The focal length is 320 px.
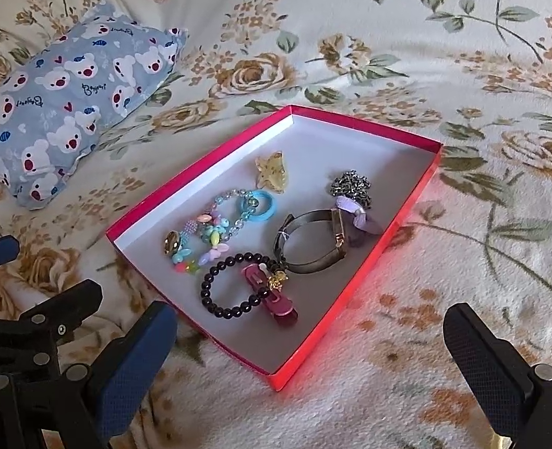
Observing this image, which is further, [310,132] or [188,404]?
[310,132]

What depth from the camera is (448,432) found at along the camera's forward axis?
0.125 meters

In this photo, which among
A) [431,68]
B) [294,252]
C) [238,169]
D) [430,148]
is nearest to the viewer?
[294,252]

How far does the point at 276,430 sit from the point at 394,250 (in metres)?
0.160

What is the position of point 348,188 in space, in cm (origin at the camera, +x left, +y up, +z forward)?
(-6.9, 3.4, 30.2)

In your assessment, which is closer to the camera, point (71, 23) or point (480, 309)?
point (480, 309)

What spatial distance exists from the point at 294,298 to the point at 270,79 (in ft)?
1.606

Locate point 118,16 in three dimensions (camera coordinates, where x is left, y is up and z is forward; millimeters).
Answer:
(439, 542, 654)

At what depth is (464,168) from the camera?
30.5 centimetres

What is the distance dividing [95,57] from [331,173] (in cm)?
57.8

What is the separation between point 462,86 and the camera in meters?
0.439

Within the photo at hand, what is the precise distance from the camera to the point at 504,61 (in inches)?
16.10

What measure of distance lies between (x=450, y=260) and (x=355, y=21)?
0.491m

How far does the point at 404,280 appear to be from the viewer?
21.7 cm

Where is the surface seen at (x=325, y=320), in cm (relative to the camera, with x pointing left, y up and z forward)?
(-2.9, -5.8, 18.7)

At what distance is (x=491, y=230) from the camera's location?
0.232 m

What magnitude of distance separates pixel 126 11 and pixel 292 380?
957 millimetres

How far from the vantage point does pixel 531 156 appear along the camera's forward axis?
0.927 feet

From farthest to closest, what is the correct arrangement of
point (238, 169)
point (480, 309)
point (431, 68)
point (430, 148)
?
point (431, 68)
point (238, 169)
point (430, 148)
point (480, 309)

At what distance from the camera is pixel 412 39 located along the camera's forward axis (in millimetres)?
470

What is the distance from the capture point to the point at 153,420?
179 mm

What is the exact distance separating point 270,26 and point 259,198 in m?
0.443

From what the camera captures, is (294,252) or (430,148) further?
(430,148)
